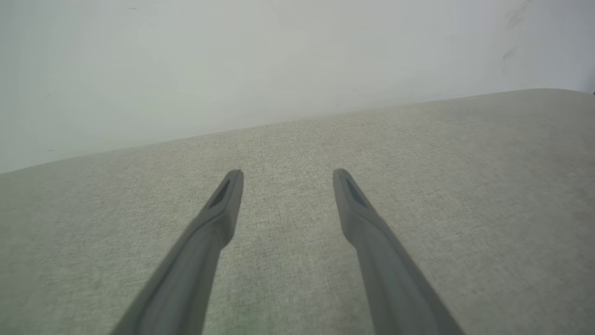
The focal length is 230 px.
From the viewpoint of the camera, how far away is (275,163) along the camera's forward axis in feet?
0.765

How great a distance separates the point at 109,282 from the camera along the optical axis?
5.42 inches

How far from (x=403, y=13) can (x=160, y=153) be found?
0.530 meters

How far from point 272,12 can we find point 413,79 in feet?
1.218

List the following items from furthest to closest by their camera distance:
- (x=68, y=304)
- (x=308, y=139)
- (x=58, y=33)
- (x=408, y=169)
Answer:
(x=58, y=33) > (x=308, y=139) > (x=408, y=169) > (x=68, y=304)

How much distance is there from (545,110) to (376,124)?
0.253 m

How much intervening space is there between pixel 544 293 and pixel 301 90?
1.563 feet

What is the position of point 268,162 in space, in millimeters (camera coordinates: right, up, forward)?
(-30, -2, 236)

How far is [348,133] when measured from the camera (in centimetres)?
28.3

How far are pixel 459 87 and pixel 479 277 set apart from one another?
636 mm

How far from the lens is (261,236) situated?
16.0cm

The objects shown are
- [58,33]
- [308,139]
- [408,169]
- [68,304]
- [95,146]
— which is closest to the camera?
[68,304]

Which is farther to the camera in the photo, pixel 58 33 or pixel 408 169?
pixel 58 33

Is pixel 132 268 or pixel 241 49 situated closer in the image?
pixel 132 268

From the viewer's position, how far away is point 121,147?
49.6 cm

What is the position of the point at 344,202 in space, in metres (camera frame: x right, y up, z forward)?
(0.018, -0.016, 0.087)

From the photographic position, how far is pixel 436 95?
597 millimetres

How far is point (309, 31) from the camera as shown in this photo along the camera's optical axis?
0.452 m

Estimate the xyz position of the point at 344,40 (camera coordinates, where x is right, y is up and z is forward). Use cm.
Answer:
(10.0, 25.2, 47.5)

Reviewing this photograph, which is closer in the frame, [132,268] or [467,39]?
[132,268]

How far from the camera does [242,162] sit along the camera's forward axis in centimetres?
24.0

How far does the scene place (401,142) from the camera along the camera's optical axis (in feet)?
0.828

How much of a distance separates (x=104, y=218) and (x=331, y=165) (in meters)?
0.204
